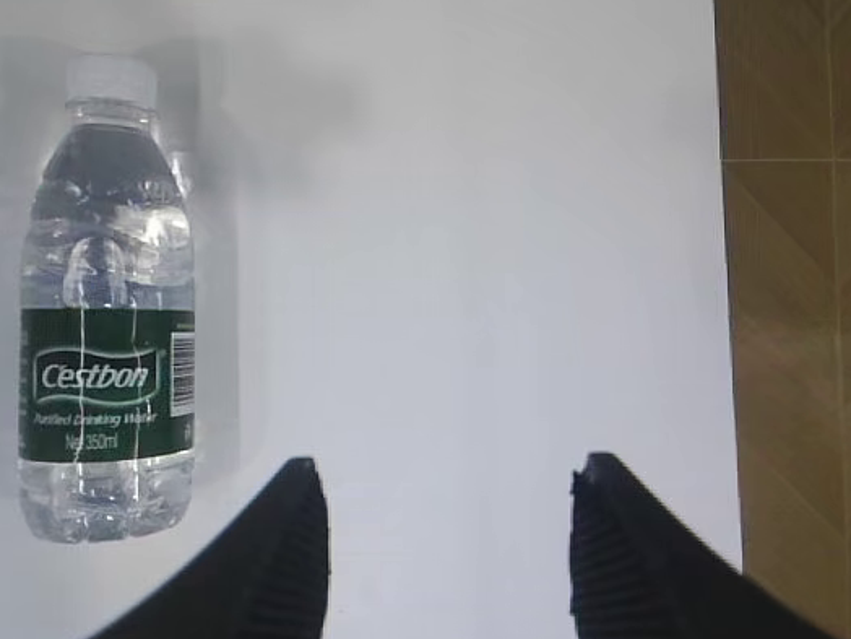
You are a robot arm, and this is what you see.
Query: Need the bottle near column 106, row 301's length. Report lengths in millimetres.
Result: 176 mm
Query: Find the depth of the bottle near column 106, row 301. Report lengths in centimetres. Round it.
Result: 28 cm
